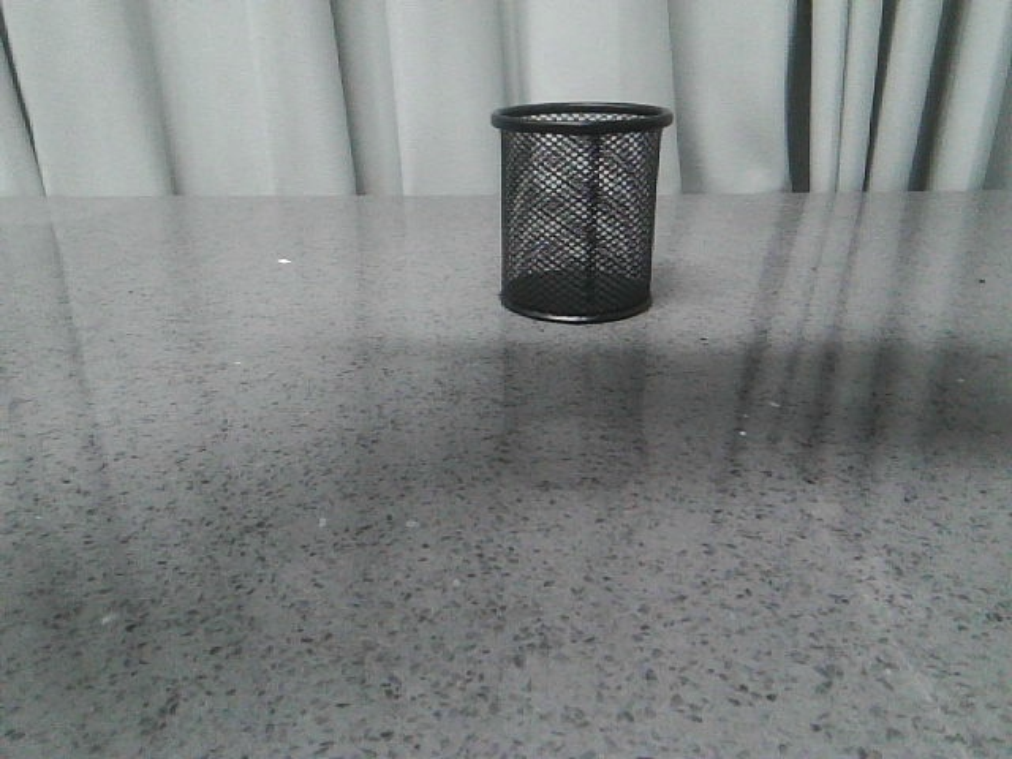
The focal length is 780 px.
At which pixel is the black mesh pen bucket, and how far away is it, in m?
(587, 260), 0.371 m
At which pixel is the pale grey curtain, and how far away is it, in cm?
(98, 97), 63.7 cm
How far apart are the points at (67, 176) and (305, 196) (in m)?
0.201
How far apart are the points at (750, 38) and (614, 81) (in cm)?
13.1
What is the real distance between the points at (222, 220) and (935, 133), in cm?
65.6
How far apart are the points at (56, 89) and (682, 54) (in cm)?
52.6
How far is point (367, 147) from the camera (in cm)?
70.5
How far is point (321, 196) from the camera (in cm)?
67.1
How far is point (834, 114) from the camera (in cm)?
65.9
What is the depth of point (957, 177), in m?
0.676
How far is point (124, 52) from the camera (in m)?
0.629
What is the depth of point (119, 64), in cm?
62.9
